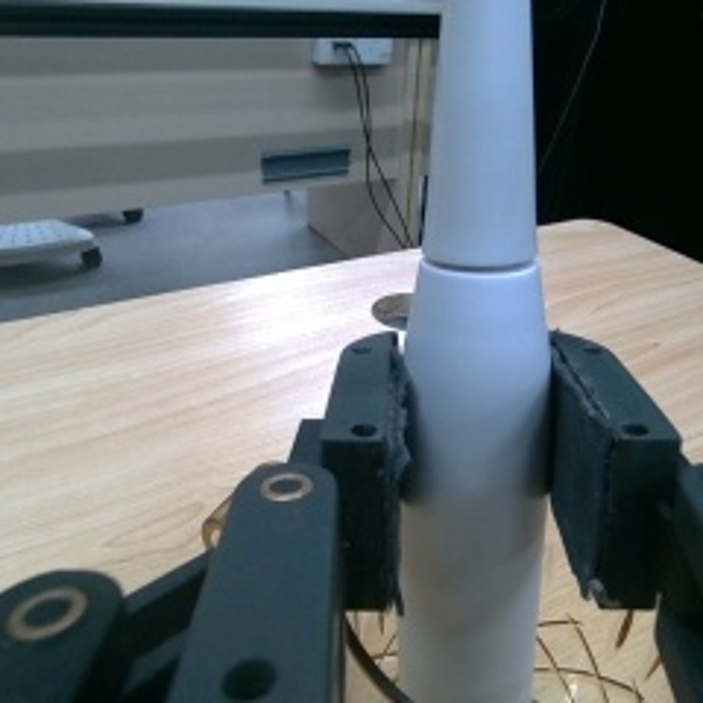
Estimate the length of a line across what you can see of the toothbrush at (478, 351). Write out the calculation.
Physical span: about 2.2 cm
Edge pixels: (402, 350), (549, 352)
Span in pixels = sqrt((549 - 402)^2 + (352 - 350)^2) = 147 px
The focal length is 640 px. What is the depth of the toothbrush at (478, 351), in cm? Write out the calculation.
Distance = focal length * physical span / span in pixels = 640 * 2.2 / 147 = 9.6 cm
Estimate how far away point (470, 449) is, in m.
0.093
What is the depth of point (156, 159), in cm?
121.7
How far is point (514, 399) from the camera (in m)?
0.093
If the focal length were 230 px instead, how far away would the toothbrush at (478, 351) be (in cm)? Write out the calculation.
Distance = focal length * physical span / span in pixels = 230 * 2.2 / 147 = 3.4 cm
